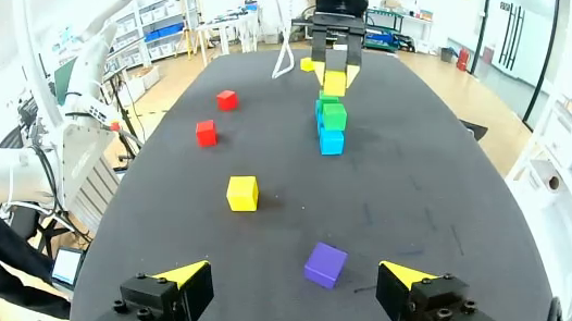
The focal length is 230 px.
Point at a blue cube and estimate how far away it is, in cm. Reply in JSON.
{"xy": [331, 138], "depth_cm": 31.9}
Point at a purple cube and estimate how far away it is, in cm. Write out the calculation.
Position in the image: (325, 262)
Opposite edges: (309, 258), (339, 271)
Size in pixels = √((339 − 309)² + (271 − 258)²) = 33 px
Physical size ≈ 2.9 cm
Distance = focal length × physical size / size in pixels = 230 × 2.9 / 33 = 20.2 cm
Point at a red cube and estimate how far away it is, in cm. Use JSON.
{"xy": [226, 99], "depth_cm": 41.7}
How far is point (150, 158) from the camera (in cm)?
34.3
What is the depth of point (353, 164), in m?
0.32
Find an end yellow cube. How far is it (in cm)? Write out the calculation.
Position in the image: (244, 192)
Opposite edges: (242, 176), (242, 210)
Size in pixels = 210 − 176 = 34 px
Physical size ≈ 3.9 cm
Distance = focal length × physical size / size in pixels = 230 × 3.9 / 34 = 26.4 cm
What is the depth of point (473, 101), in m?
2.18
